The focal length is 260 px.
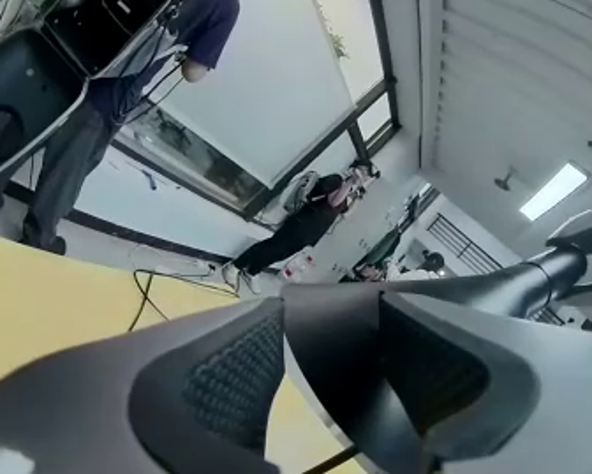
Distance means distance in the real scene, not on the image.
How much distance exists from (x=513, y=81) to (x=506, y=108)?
13.44 inches

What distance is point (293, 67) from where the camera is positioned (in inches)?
68.44

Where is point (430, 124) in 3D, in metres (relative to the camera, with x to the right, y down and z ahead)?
(1.711, -1.377, 2.887)

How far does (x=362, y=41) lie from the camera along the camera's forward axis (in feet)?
6.12

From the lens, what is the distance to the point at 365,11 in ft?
5.35

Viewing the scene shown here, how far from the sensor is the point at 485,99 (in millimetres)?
1923

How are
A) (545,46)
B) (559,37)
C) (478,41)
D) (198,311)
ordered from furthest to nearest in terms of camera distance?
(478,41) > (545,46) > (559,37) > (198,311)

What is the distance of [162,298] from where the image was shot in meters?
0.51

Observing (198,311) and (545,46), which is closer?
(198,311)

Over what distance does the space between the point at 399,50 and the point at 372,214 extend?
1.87m

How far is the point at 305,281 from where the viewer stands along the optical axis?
3248mm

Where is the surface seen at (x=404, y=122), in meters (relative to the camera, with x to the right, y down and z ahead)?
(1.455, -1.500, 3.145)

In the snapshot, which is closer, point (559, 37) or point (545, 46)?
point (559, 37)

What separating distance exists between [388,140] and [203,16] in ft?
10.51

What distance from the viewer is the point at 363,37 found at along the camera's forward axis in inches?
72.85

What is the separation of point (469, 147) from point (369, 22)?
203.2 centimetres

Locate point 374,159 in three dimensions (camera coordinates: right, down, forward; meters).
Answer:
(1.047, -1.016, 3.348)

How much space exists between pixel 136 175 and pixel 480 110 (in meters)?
3.04

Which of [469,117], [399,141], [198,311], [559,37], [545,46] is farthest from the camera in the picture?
[399,141]

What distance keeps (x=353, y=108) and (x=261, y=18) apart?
1466 millimetres

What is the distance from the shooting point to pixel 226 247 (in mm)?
2418

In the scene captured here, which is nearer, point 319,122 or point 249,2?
point 249,2

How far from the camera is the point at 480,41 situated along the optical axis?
1.44 meters
